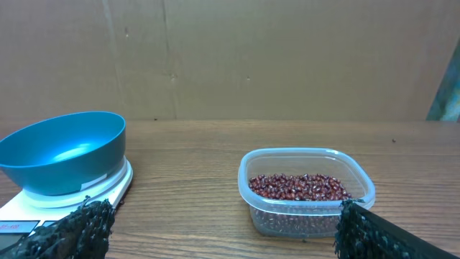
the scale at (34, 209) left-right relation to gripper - left
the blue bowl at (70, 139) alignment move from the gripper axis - 11.0 in to the left, 4.6 in down
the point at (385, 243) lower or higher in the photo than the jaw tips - lower
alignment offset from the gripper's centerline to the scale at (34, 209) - 10.4 in to the left, 6.3 in down
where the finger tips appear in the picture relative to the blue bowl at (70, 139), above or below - below
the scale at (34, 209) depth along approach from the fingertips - 6.6 in
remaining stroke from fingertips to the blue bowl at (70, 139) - 11.4 in
